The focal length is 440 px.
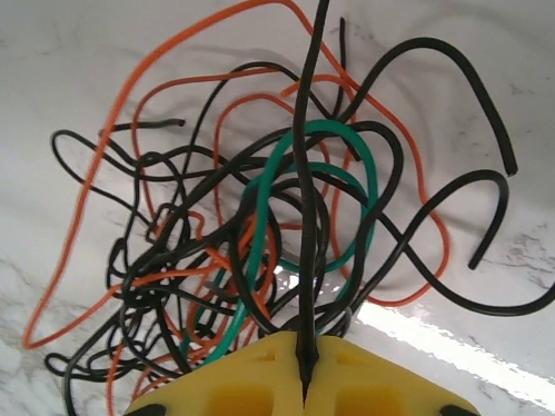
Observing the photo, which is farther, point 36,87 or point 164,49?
point 36,87

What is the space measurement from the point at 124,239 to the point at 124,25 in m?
0.092

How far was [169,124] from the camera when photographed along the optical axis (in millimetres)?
178

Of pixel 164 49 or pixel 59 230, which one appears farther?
pixel 59 230

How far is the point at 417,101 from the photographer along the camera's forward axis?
136mm

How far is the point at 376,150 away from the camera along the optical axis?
0.145 m

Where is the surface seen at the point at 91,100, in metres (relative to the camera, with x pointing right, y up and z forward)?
(-0.081, 0.047, 0.194)

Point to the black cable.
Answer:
[300,108]

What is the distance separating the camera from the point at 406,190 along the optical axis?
0.470 feet

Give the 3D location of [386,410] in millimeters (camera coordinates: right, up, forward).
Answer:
(18, -34, 73)

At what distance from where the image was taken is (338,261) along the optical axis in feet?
0.505

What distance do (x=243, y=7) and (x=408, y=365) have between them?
0.141 meters

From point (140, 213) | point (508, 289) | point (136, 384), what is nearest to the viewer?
point (508, 289)

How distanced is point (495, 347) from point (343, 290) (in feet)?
0.174

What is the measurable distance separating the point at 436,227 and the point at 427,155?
0.024 meters

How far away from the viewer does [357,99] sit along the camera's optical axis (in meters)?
0.140

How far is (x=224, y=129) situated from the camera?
16.8 centimetres

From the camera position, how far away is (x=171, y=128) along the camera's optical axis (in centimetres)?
17.9
